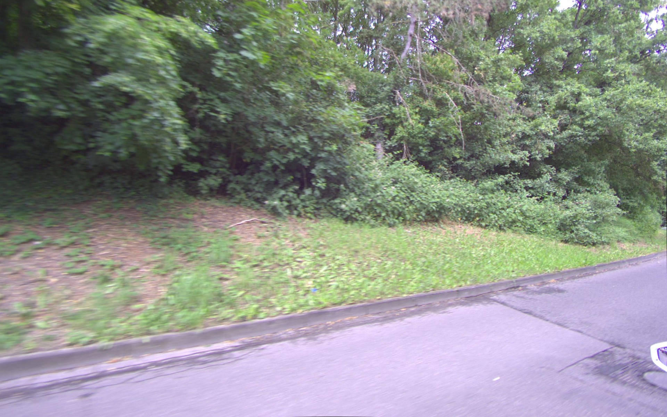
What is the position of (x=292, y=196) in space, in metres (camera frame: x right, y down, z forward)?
(-1.04, -0.34, 8.13)

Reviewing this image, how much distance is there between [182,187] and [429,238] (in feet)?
19.4

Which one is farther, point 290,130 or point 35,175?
point 290,130

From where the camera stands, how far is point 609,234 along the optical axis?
14.5 meters

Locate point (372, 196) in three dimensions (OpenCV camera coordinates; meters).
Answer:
(0.96, -0.36, 9.10)

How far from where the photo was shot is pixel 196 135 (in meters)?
7.42

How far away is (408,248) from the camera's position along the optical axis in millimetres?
7455

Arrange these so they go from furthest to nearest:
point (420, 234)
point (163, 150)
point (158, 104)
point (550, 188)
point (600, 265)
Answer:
point (550, 188) > point (600, 265) > point (420, 234) > point (163, 150) > point (158, 104)

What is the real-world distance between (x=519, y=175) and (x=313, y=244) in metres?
12.5

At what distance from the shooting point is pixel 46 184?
21.0 feet

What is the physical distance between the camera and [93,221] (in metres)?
5.63

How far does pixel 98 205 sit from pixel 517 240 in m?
10.7

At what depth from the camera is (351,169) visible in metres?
9.34

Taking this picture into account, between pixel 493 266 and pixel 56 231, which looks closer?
pixel 56 231

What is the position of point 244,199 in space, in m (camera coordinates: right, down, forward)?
(-2.11, -0.25, 7.85)

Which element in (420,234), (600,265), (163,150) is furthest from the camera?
(600,265)

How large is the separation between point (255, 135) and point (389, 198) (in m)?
3.86

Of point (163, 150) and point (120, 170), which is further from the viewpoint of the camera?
point (120, 170)

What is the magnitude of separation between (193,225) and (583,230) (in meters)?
13.4

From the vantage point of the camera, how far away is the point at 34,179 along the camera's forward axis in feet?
20.8

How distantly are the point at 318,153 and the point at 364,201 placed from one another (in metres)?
1.66

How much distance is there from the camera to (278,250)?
19.6ft

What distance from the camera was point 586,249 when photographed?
1125 centimetres
